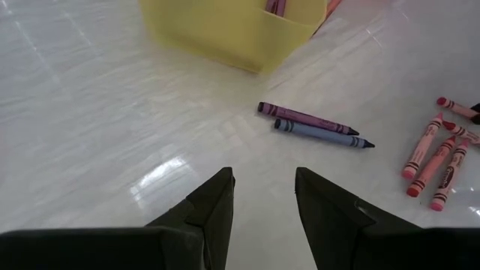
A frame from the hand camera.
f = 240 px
Q1. Will moving the gripper forward by 19 cm undershoot the yellow tray at (223, 29) at the fingertips? Return JSON.
A1. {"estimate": false}

Q2. Looking across the image horizontally, which side of the purple crayon at (268, 109) are the gripper fingers on? Return JSON.
A2. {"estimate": "left"}

Q3. moving the gripper 21 cm forward: do the fingertips end up past the purple crayon at (268, 109)? Return JSON.
A3. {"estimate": true}

Q4. Does steering the gripper right carry it toward the blue crayon at (287, 126)? Return JSON.
A4. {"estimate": true}

Q5. What horizontal direction in the frame should the yellow tray at (223, 29) be shifted so that it lines up with the gripper? Return JSON.
A5. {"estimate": "right"}

